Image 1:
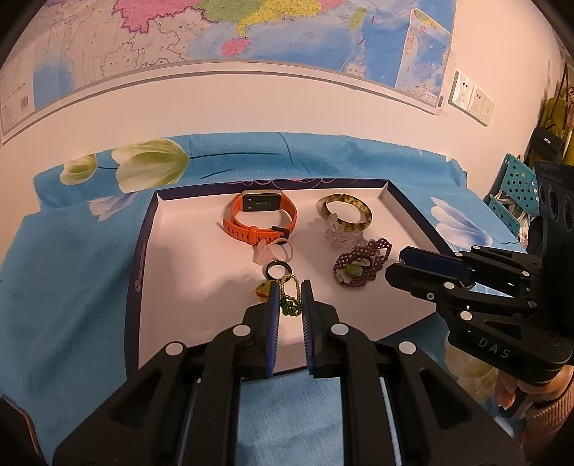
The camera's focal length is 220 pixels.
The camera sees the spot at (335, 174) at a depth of 36.0 centimetres.
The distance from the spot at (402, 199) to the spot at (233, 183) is 21.2 centimetres.
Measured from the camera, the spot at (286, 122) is 30.9 centimetres away.
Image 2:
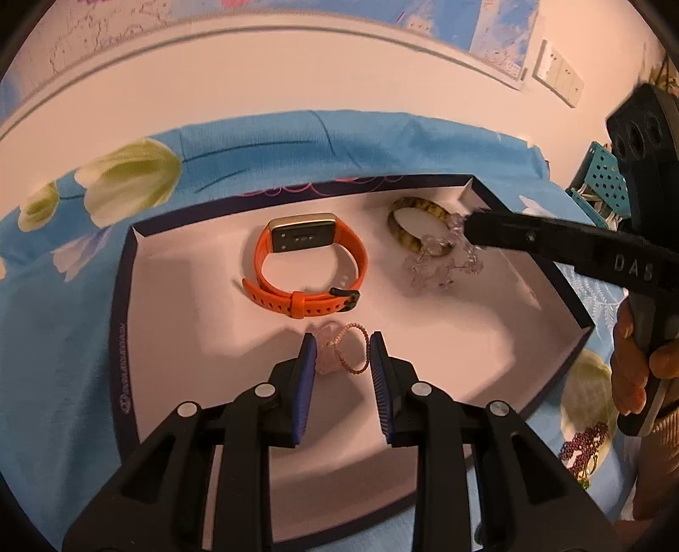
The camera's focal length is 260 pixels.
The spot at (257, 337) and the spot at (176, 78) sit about 23.3 centimetres from each other.
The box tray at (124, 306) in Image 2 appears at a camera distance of 10.4 centimetres.
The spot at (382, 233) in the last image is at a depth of 18.9 centimetres.
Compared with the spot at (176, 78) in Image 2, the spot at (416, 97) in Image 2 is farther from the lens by 11.1 centimetres.
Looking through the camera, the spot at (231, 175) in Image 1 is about 30.9 centimetres away.
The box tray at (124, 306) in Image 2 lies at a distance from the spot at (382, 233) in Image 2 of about 17.7 centimetres.
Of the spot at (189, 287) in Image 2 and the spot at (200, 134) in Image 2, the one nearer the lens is the spot at (189, 287) in Image 2.
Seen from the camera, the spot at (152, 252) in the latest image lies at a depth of 14.2 centimetres.
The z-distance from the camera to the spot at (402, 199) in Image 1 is 26.1 centimetres.
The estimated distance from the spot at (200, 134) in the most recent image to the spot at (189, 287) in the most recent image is 15.3 centimetres.
